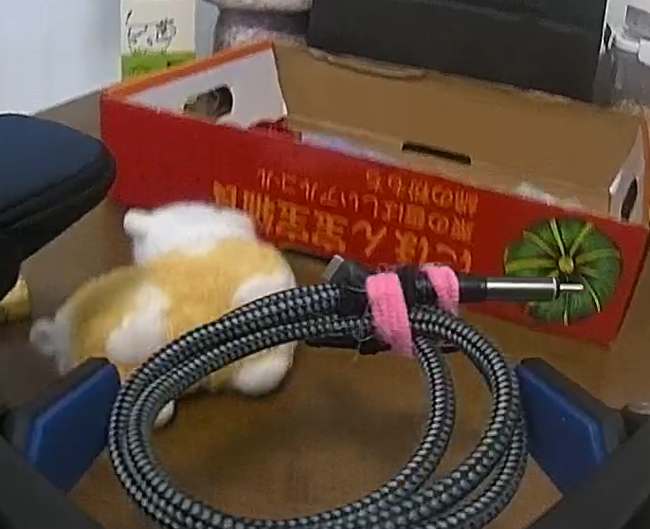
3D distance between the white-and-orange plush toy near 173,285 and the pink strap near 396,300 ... 0.133 m
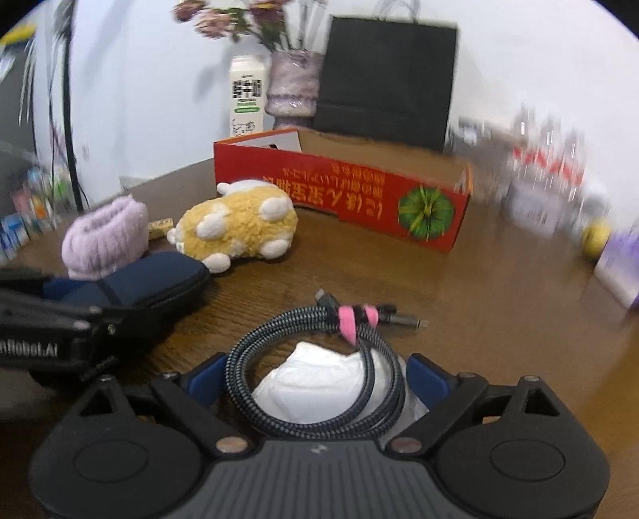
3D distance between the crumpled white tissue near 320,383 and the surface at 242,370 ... 0.039 m
